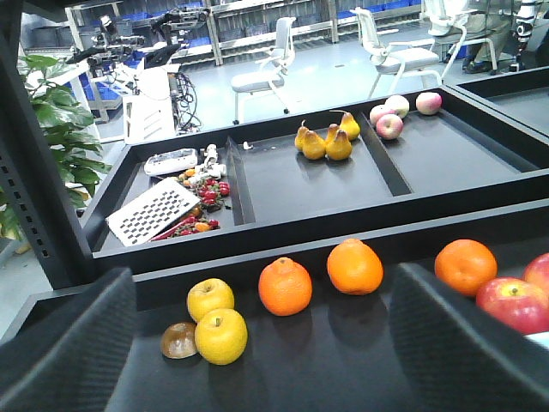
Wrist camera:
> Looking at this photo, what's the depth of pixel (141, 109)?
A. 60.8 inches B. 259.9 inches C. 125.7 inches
C.
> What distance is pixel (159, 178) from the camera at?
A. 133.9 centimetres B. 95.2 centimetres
A.
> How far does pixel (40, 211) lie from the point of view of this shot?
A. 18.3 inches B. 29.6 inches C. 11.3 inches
B.
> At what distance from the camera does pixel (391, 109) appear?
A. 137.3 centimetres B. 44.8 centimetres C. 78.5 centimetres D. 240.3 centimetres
A.
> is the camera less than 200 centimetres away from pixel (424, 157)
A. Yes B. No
A.
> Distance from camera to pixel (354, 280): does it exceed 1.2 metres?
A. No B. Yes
A.
